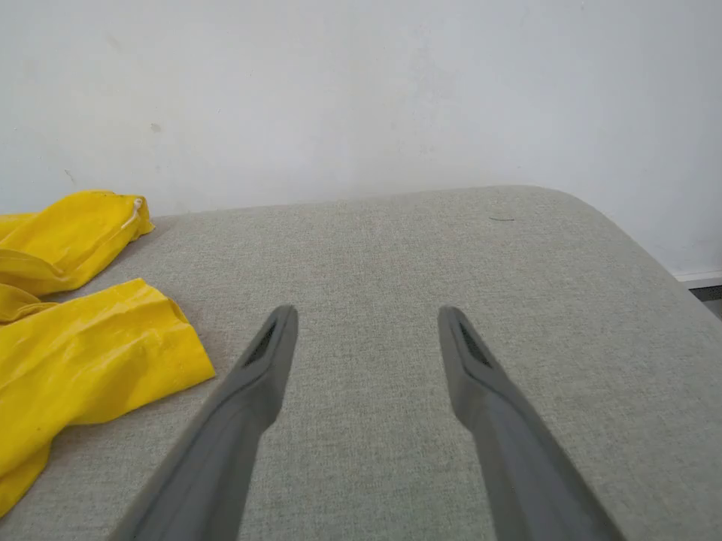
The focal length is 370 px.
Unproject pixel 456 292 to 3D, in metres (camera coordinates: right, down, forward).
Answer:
(0.061, 0.014, 0.240)

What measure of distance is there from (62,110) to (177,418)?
399 millimetres

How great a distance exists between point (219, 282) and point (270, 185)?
243 mm

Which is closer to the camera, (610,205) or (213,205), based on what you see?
(213,205)

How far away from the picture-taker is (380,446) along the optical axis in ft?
0.534

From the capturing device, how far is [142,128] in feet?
1.341

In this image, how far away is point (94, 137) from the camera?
412mm

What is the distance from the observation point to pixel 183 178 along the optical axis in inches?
17.81

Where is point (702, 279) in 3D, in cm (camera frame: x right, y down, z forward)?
(61.5, 1.7, 64.0)

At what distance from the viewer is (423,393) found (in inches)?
7.21

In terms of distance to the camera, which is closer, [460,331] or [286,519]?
[460,331]

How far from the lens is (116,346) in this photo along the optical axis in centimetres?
17.9

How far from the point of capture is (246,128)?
1.372ft

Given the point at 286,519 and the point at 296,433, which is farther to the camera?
the point at 296,433

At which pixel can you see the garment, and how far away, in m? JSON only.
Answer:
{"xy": [3, 360], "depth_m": 0.171}

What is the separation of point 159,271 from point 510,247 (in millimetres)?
259

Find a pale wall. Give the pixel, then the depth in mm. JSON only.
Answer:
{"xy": [371, 90], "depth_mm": 399}

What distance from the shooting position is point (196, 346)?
18.9 cm

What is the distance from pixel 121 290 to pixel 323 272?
11.9 centimetres
